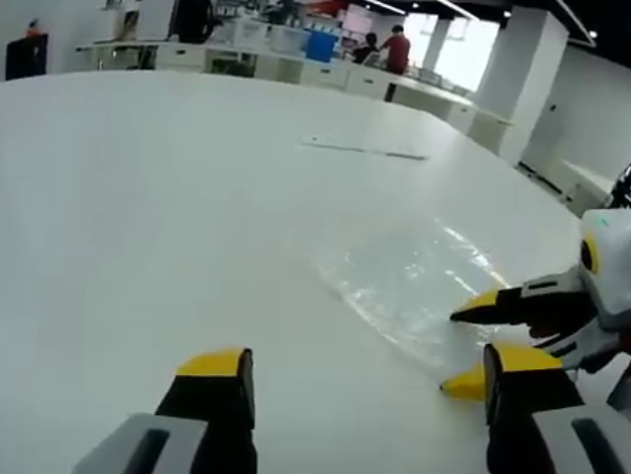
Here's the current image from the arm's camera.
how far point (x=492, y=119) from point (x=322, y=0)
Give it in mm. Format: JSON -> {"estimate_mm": 5048}
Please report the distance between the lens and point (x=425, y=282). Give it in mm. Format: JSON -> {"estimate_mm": 311}
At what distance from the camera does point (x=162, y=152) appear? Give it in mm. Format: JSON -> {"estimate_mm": 414}
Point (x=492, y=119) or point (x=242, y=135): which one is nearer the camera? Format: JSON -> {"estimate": "point (x=242, y=135)"}
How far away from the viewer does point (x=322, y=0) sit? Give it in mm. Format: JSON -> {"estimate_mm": 5442}
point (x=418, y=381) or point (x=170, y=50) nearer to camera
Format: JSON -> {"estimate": "point (x=418, y=381)"}
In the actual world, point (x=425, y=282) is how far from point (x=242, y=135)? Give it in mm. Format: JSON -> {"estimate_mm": 409}
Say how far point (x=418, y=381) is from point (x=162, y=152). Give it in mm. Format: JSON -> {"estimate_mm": 447}
